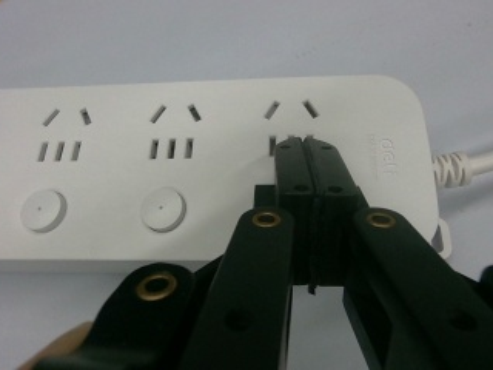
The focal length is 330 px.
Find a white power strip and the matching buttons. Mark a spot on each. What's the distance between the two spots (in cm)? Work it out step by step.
White power strip: at (185, 164), depth ~ 11.6 cm
Matching buttons: at (162, 208), depth ~ 10.9 cm
Offset in the image plane ~ 1.6 cm
Depth offset = 11.6 - 10.9 = 0.7 cm
Total distance = sqrt(offset in the image plane**2 + depth offset**2) = sqrt(1.6**2 + 0.7**2) = 1.7 cm
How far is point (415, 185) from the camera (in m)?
0.106
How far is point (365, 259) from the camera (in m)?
0.068
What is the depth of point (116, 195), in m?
0.114
